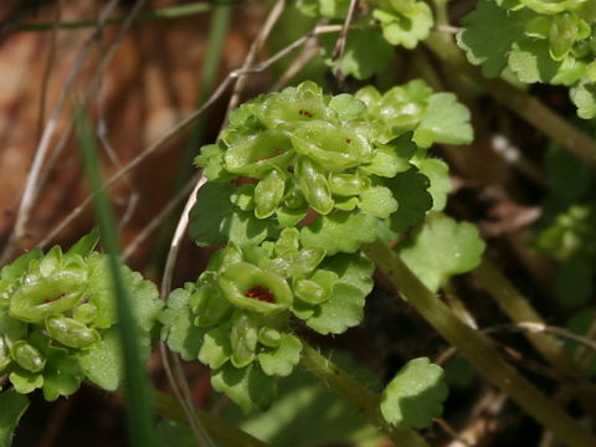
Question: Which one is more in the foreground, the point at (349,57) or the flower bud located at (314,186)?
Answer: flower bud located at (314,186)

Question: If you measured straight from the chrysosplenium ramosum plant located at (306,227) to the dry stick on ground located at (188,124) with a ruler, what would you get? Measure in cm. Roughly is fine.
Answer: 4

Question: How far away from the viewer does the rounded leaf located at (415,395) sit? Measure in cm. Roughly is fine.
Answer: 16

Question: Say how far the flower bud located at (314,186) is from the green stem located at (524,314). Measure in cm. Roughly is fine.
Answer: 5

